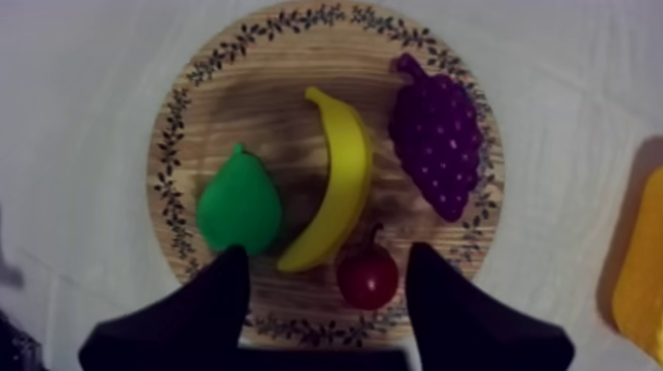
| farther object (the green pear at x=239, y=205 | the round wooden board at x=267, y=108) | round wooden board |
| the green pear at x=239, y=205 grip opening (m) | 0.064 |
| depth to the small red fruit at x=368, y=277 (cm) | 27.3 |
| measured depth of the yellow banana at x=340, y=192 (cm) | 28.1 |
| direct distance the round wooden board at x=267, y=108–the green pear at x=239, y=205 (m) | 0.092 |
